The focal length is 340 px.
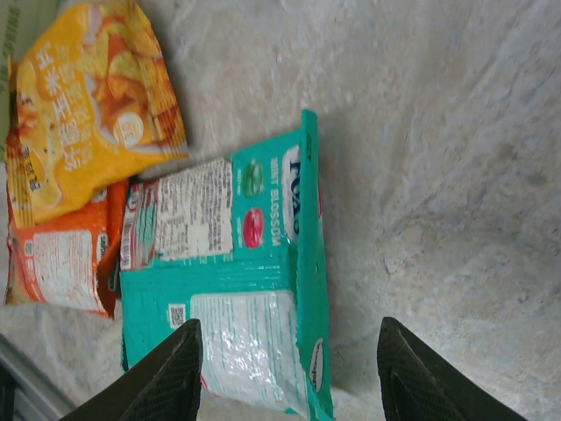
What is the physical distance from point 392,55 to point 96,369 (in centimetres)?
30.3

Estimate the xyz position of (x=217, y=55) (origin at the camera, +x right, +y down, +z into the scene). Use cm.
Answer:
(-3.8, -9.0, 19.8)

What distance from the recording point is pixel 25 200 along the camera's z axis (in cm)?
24.0

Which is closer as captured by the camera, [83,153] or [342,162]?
[342,162]

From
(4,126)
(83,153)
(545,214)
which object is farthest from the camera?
(4,126)

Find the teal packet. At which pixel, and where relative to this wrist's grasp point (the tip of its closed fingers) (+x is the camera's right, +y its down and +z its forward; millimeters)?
[233, 288], offset (-25, 1, 63)

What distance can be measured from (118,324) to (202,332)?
0.410 ft

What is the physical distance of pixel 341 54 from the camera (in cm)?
15.9

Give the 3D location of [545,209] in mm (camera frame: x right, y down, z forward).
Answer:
(93, -1, 120)

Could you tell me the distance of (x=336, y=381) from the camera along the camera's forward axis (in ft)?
0.538

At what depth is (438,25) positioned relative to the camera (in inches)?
5.38

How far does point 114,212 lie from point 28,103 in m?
0.098

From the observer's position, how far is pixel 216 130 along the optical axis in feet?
0.655

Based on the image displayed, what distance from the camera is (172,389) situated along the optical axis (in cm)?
7.2

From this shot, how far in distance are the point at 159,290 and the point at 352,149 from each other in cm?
12.5

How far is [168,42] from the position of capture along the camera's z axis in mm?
219

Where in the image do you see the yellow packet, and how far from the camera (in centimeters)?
(96, 114), 21.3 centimeters

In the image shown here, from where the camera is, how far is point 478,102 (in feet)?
0.427

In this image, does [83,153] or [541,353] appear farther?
[83,153]
